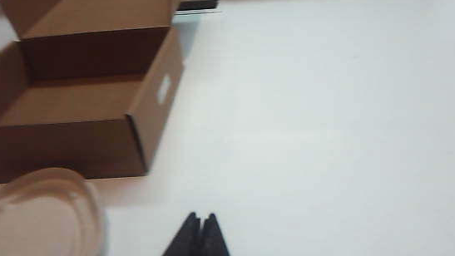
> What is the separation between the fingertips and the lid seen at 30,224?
About 10.0 inches
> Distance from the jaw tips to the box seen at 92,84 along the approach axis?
About 13.3 inches
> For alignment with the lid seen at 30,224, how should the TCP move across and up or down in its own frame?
6.0 inches left / 6.4 inches down
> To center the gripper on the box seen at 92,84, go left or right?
Left
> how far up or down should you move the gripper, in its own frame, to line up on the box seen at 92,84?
6.7 inches down
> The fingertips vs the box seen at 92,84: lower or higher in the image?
Lower
